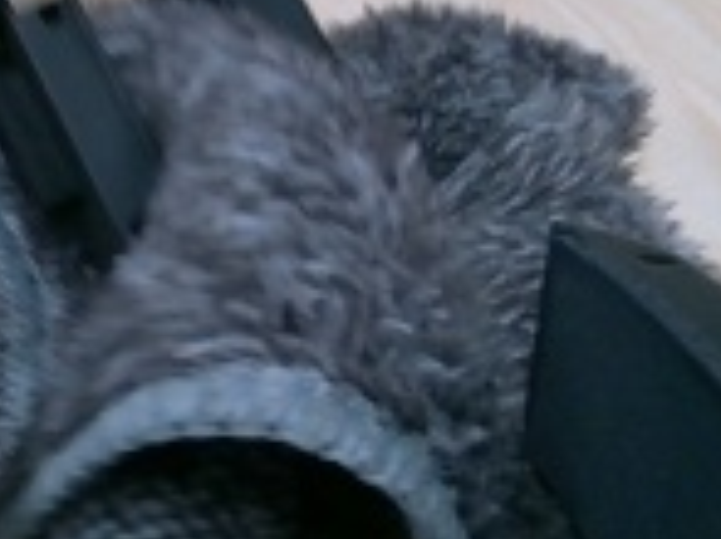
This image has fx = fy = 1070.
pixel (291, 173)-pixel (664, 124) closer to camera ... Pixel (291, 173)
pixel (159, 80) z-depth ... 0.119 m
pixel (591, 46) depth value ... 0.260 m
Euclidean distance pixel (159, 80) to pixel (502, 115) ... 0.048 m
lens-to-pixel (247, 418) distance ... 0.081 m
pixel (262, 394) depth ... 0.081 m
